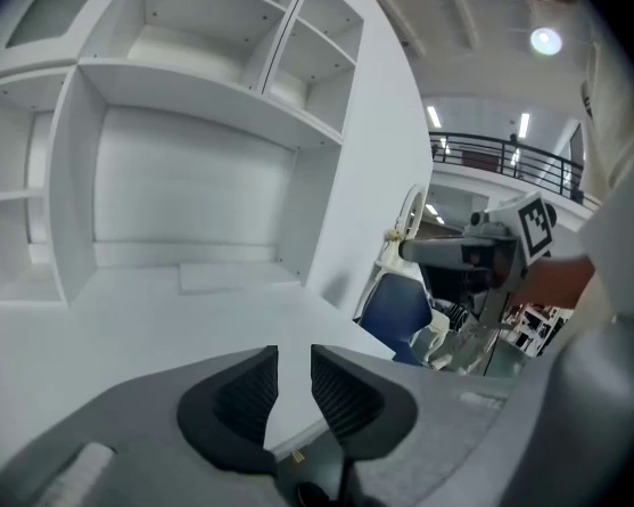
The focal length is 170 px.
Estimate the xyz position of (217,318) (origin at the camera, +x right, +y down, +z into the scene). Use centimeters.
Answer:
(-22.2, 14.7, 33.2)

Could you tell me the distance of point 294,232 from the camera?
685 millimetres

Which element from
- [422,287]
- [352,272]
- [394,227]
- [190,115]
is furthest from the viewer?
[394,227]

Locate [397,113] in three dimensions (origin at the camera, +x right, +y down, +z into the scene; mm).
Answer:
(632, -1057, 1052)

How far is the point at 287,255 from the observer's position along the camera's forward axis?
0.715 metres

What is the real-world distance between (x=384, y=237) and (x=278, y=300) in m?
1.283

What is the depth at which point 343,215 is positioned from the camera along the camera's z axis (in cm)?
100.4

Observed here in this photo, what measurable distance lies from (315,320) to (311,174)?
50.8cm

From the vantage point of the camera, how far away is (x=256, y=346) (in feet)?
0.974

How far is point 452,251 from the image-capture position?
16.1 centimetres

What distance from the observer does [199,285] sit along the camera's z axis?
41.6 cm

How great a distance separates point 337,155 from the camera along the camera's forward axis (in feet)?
1.730

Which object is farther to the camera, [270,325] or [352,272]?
[352,272]

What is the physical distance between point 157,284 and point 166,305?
111 mm

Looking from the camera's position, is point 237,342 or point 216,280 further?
point 216,280

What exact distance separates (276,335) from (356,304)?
1411mm

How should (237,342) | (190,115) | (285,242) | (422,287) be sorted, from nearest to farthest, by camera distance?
(237,342)
(190,115)
(285,242)
(422,287)

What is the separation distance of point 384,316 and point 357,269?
1.633ft

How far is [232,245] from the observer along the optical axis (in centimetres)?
61.0

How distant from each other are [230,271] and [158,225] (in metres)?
0.292

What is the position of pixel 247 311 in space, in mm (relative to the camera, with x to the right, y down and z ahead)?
(-172, 146, 390)

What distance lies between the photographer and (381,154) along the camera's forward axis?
3.498 ft

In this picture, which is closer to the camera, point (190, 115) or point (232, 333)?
point (232, 333)
